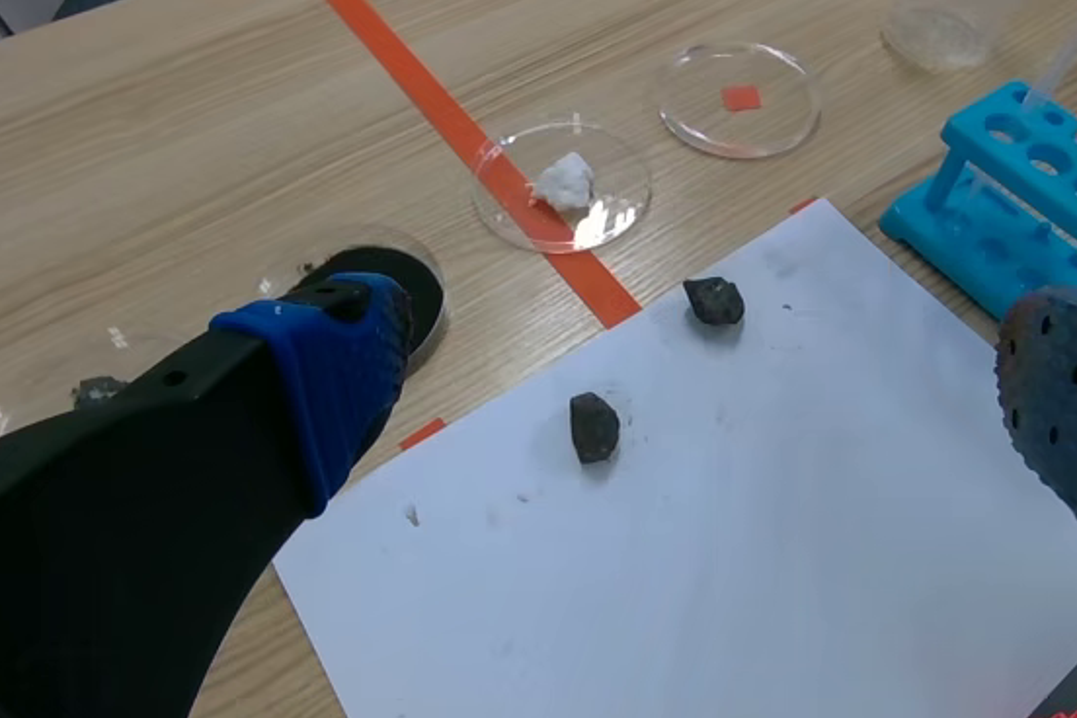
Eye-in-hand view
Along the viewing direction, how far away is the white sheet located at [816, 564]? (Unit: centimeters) 28.8
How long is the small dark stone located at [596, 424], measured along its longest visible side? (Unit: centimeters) 2.7
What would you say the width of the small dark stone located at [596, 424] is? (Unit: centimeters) 1.8
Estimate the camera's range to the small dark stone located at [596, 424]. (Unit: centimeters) 29.9
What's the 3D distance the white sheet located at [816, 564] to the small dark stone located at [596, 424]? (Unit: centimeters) 9.9
